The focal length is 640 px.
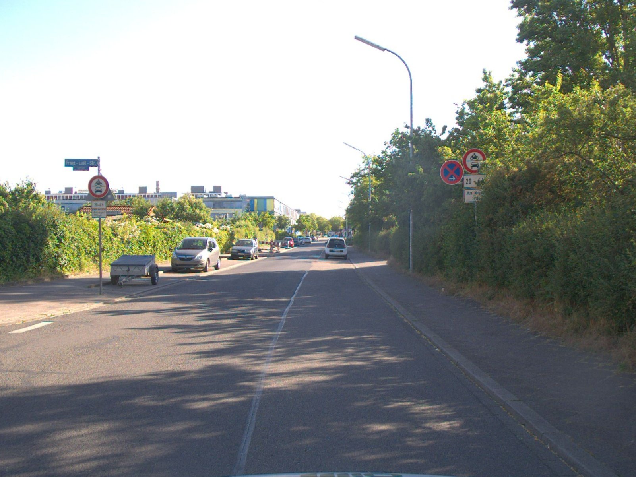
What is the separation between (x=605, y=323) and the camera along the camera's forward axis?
8.34 meters

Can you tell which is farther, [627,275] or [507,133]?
[507,133]

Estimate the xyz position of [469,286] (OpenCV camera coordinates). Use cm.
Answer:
(365, 111, 1549)

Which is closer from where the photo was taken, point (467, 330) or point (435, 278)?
point (467, 330)

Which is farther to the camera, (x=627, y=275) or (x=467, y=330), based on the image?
(x=467, y=330)

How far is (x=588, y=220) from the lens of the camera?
9384mm

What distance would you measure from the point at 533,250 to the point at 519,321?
145 centimetres

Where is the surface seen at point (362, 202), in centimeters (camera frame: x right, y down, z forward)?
(459, -357, 6613)

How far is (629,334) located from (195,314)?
791cm

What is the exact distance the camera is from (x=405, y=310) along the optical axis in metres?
13.2

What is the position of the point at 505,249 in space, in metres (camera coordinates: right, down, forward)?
(3.73, 0.20, 12.80)

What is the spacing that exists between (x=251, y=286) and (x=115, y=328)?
836 cm

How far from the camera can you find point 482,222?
14.6 meters

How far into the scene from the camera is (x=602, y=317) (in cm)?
876

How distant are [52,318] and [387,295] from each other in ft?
26.5

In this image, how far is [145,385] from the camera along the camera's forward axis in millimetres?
6557

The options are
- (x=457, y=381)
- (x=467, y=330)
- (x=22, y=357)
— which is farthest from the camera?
(x=467, y=330)

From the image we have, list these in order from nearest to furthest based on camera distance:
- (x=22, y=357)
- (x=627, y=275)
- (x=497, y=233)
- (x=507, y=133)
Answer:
1. (x=627, y=275)
2. (x=22, y=357)
3. (x=497, y=233)
4. (x=507, y=133)

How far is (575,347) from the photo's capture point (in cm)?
830

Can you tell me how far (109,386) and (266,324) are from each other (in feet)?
15.5

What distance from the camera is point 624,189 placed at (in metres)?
8.46

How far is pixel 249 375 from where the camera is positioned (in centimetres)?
719

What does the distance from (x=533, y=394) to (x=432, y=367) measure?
1.59 metres
